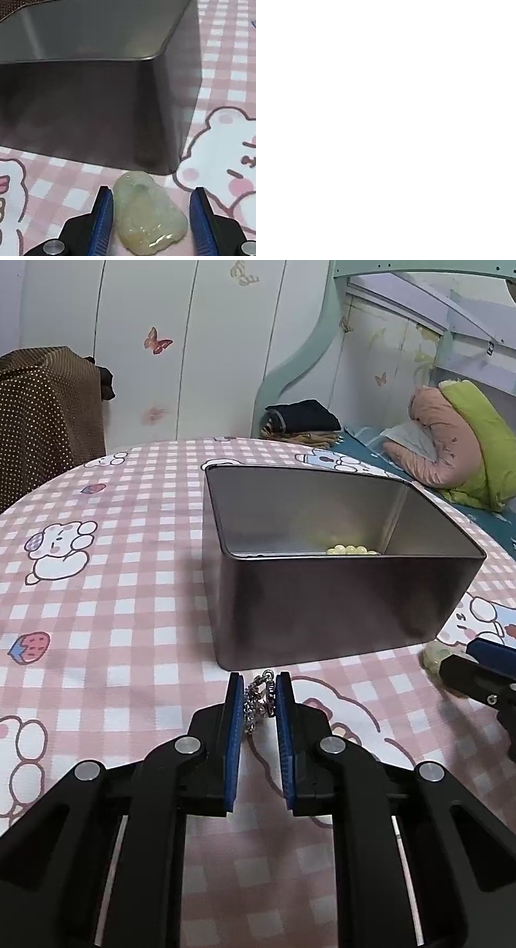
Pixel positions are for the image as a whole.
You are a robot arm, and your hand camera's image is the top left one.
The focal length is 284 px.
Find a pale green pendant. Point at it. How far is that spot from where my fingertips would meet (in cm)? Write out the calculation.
Where the fingertips would meet: pixel (149, 202), depth ≈ 12.9 cm
Pale green pendant: pixel (148, 216), depth ≈ 12.2 cm
Ahead = object depth - fingertip depth = 12.2 - 12.9 = -0.7 cm
Right of the fingertips ≈ -0.1 cm
Down from the fingertips ≈ 0.4 cm
Total distance = √(ahead² + right² + down²) = √((-0.7)² + (-0.1)² + 0.4²) = 0.8 cm
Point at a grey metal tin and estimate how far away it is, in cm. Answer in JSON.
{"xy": [75, 111], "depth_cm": 12.5}
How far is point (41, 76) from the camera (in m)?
0.117
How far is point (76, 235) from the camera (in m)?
0.086
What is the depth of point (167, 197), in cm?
13.1
